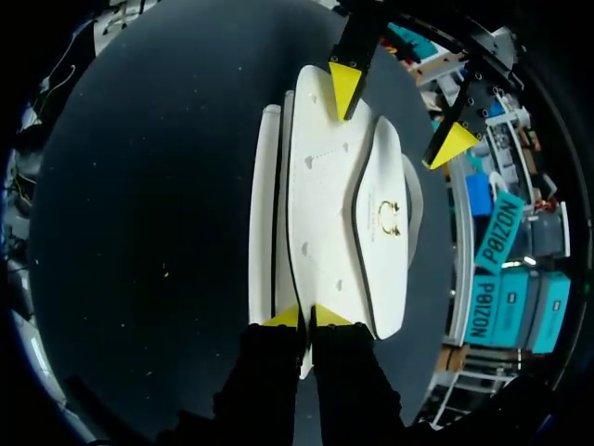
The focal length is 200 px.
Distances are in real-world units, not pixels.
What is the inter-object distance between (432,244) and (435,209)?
0.256ft

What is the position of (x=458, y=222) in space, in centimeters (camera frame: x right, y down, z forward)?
(69.8, -4.1, 71.8)

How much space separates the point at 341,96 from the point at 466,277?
3.105 ft

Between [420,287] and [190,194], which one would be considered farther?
[420,287]

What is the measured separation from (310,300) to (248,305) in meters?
0.053

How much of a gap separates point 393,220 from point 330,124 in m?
0.091

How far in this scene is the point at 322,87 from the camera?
0.111 metres

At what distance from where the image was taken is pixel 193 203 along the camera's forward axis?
0.373 ft

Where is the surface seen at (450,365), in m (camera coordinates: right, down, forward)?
(0.697, 0.653, 0.595)

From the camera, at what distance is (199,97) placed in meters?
0.115

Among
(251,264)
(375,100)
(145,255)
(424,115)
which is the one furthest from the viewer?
(424,115)

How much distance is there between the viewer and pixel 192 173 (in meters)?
0.114

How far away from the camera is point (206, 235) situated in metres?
0.118

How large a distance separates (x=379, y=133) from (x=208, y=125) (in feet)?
0.454

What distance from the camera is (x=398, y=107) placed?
306 mm

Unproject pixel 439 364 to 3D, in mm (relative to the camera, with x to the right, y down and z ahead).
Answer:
(662, 668, 649)

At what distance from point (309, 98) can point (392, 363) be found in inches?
12.90

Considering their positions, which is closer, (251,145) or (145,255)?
(145,255)

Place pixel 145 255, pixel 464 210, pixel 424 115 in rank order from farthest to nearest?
pixel 464 210 > pixel 424 115 > pixel 145 255

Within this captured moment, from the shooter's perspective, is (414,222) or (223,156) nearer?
(223,156)

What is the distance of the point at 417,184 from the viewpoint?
0.266 meters

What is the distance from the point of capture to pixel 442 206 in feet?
1.197

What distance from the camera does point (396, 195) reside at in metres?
0.157
